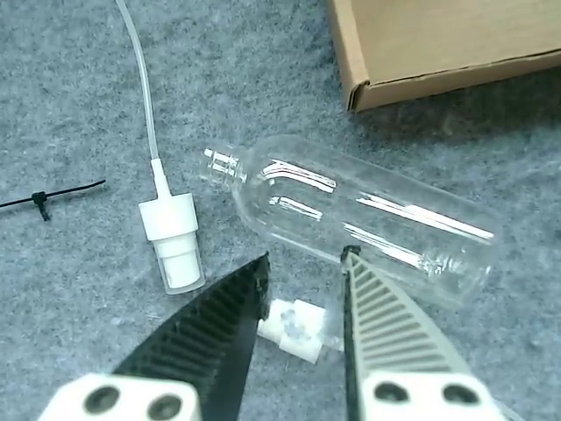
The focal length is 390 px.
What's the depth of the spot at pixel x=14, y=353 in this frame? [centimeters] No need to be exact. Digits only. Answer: 20
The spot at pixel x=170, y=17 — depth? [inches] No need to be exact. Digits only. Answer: 7
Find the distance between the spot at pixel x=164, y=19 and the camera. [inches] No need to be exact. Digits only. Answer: 7
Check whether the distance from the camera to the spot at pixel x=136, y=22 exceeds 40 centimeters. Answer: No
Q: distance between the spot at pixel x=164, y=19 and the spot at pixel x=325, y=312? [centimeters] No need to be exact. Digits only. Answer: 15
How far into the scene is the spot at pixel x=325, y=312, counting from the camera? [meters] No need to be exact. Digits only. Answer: 0.18
